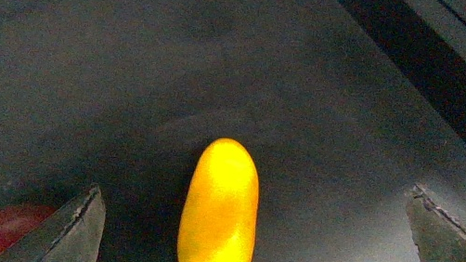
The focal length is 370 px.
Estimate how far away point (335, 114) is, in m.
0.35
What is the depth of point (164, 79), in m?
0.38
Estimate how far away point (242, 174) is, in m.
0.28
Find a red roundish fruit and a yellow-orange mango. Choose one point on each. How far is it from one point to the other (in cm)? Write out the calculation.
Red roundish fruit: pixel (5, 231), depth ~ 26.1 cm
Yellow-orange mango: pixel (217, 222), depth ~ 25.6 cm
Difference in the image plane ~ 15.2 cm
Depth difference = 26.1 - 25.6 = 0.5 cm
Straight-line distance = sqrt(difference in the image plane**2 + depth difference**2) = sqrt(15.2**2 + 0.5**2) = 15.2 cm
